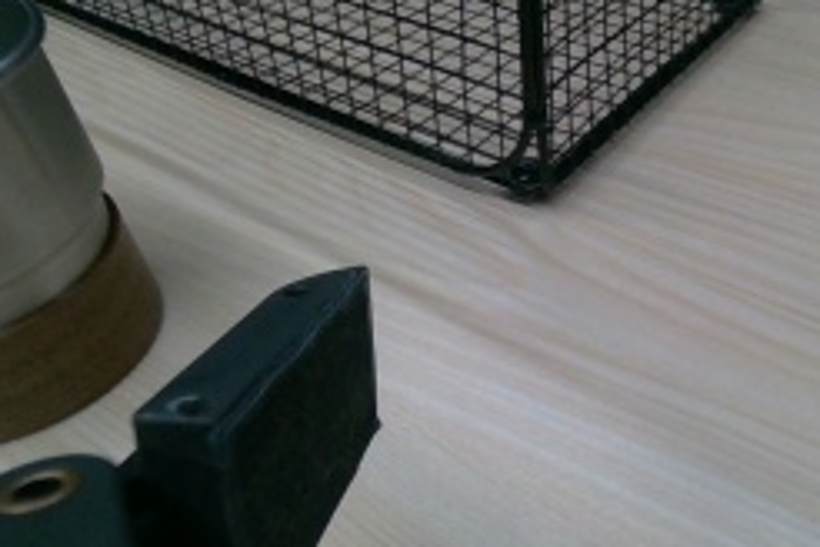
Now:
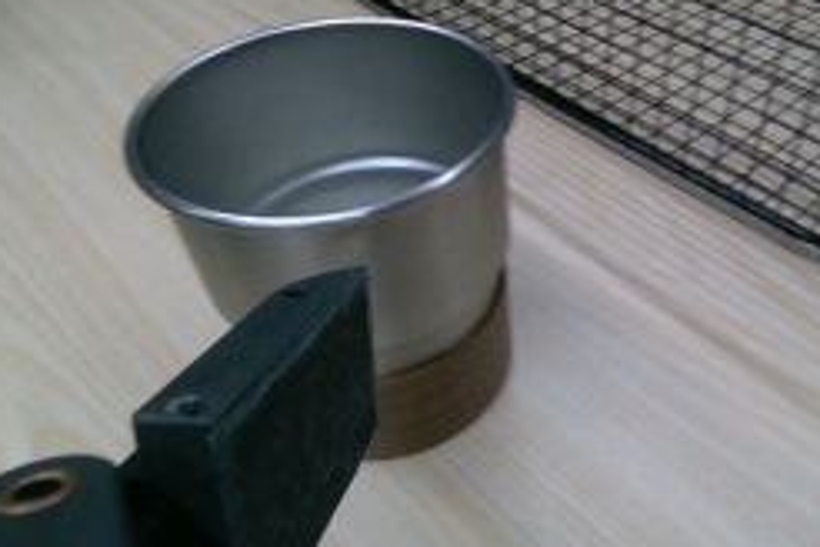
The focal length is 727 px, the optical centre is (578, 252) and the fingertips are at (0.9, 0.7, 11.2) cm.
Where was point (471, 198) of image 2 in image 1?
out of view
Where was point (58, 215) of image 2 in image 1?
out of view
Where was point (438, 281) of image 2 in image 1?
out of view
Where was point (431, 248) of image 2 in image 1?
out of view
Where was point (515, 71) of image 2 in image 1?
[200, 58]
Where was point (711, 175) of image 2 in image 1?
[387, 128]
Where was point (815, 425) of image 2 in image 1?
[469, 338]
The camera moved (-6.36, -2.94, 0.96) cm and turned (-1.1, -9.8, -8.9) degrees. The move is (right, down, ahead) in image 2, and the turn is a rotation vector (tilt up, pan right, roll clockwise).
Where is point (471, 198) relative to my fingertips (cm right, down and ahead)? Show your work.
In image 1: out of view, so can't triangulate
Estimated depth ≈ 14.3 cm
Right of the camera = (x − centre x) × depth ÷ focal length = (471 − 578) × 14.3 ÷ 727 = -2.1 cm
Down from the camera = (y − centre y) × depth ÷ focal length = (198 − 252) × 14.3 ÷ 727 = -1.1 cm
Offset = (right, down, depth) − fingertips = (-2.1, -1.1, 14.3) − (0.9, 0.7, 11.2) = (-3.0, -1.8, 3.1) cm
Is that point where the fingertips would close? no
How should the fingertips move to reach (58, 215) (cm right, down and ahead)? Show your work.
In image 1: out of view, so can't triangulate
Estimated depth ≈ 25.0 cm
Right of the camera ≈ -18.1 cm
Down from the camera ≈ -1.3 cm
Offset = (right, down, depth) − fingertips = (-18.1, -1.3, 25.0) − (0.9, 0.7, 11.2) = (-19.0, -2.0, 13.8) cm
Is that point where the fingertips would close? no
